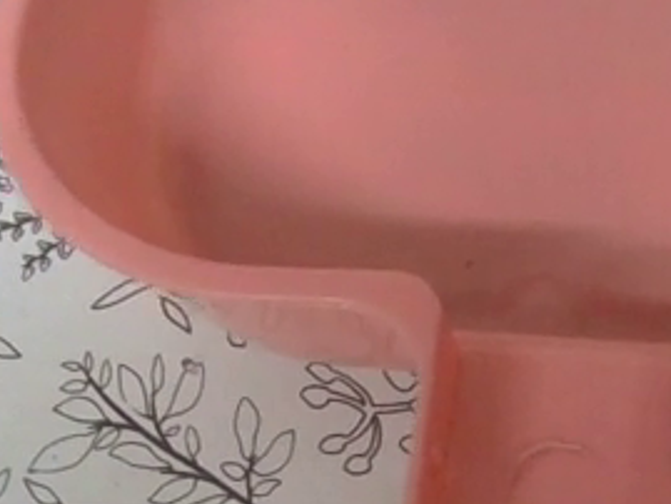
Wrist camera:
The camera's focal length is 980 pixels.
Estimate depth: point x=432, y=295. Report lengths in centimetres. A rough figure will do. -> Looks like 9 centimetres.
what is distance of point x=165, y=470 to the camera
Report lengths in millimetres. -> Approximately 127 millimetres.
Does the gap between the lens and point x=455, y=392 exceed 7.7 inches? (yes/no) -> No.
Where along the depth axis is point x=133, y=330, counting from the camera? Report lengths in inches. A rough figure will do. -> I'd estimate 5 inches.
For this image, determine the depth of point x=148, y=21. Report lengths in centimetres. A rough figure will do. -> Depth: 13 centimetres.
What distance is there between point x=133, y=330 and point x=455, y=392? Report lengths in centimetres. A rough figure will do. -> It's about 6 centimetres.
